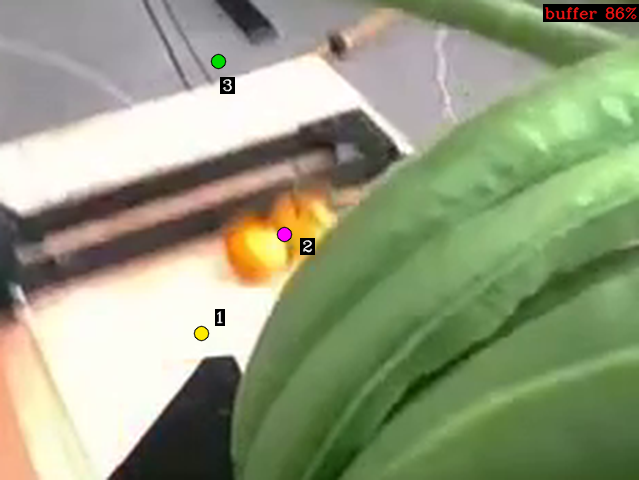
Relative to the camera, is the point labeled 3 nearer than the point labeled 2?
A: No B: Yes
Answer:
A
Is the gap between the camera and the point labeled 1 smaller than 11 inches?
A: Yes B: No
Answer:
B
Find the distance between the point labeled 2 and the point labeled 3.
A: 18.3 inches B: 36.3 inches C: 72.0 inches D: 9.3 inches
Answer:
C
